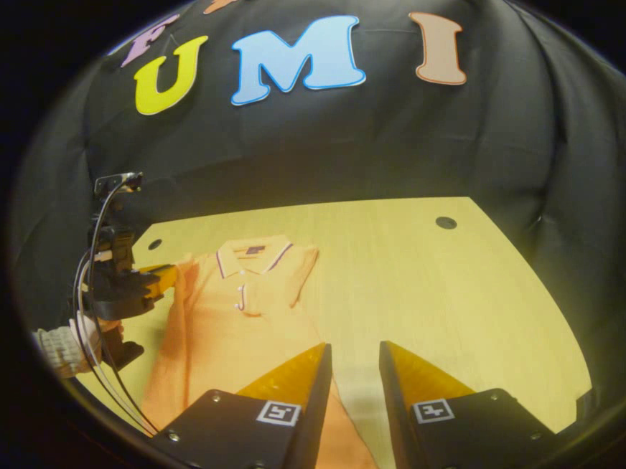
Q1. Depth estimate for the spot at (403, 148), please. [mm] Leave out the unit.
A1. 542

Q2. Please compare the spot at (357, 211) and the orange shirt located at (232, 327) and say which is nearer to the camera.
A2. orange shirt located at (232, 327)

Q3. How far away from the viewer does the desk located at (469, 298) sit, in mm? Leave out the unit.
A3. 296

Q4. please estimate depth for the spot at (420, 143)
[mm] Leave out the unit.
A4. 524

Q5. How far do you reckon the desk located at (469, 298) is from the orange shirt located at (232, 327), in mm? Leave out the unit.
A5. 392

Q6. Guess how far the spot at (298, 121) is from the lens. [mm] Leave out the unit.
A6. 535

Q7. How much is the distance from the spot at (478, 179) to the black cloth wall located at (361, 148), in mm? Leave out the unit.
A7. 364

